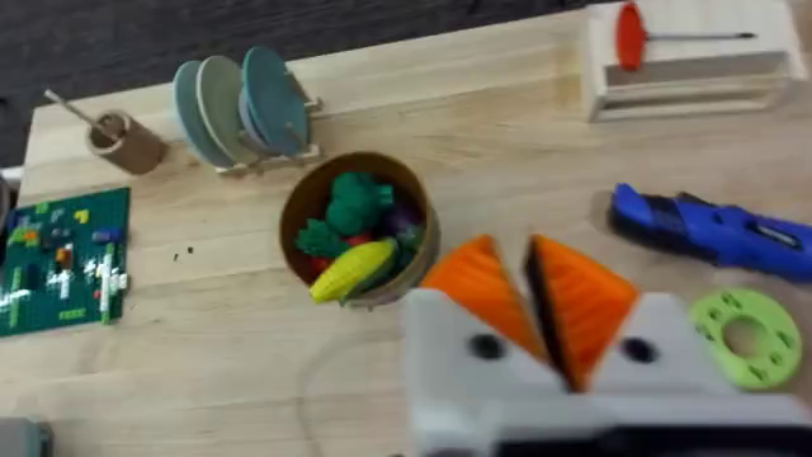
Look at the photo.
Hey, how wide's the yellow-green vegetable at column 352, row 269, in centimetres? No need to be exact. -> I'd estimate 3 centimetres.
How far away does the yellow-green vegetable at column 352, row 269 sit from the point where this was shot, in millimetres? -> Approximately 378 millimetres.
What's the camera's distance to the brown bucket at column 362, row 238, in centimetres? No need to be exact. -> Approximately 43 centimetres.
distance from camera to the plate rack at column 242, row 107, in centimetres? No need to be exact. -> It's about 47 centimetres away.
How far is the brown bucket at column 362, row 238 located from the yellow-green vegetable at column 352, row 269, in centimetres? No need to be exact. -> They're about 6 centimetres apart.
